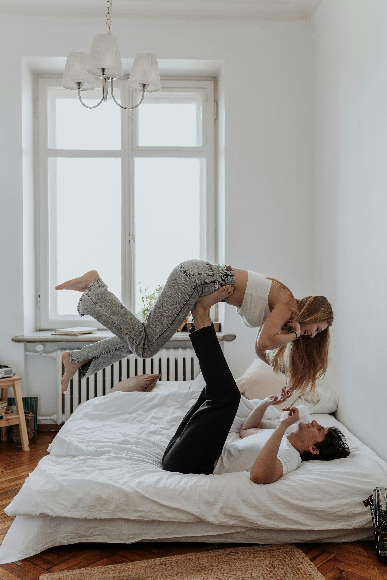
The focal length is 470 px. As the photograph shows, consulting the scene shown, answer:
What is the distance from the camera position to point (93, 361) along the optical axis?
7.90 feet

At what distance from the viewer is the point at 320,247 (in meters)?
3.70

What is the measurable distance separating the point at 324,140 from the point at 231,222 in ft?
3.13

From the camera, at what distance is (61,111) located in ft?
13.6

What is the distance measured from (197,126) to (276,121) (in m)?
0.73

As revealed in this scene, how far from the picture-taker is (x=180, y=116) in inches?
164

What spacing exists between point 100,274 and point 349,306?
222cm

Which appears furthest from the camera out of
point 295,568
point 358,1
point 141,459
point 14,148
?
point 14,148

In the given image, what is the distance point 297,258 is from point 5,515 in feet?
8.98

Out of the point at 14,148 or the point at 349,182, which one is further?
the point at 14,148

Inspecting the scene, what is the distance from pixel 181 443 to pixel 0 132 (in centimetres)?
294

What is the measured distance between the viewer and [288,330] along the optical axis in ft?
7.14

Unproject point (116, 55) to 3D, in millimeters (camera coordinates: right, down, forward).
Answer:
(-400, -1219, 2416)

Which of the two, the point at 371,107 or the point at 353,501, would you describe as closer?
the point at 353,501

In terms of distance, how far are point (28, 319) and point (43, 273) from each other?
17.4 inches

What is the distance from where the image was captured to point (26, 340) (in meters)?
3.74

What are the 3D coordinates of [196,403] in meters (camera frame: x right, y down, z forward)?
(0.01, 0.55, 2.30)

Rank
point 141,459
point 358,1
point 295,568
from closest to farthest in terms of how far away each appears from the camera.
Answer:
point 295,568 → point 141,459 → point 358,1

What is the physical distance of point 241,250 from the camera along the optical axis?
12.6 ft

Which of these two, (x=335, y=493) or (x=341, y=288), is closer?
(x=335, y=493)

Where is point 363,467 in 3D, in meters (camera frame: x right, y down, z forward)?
(0.79, 0.83, 2.19)

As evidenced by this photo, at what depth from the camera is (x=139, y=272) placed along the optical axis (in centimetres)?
418

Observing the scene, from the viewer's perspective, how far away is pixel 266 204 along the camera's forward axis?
3856 mm
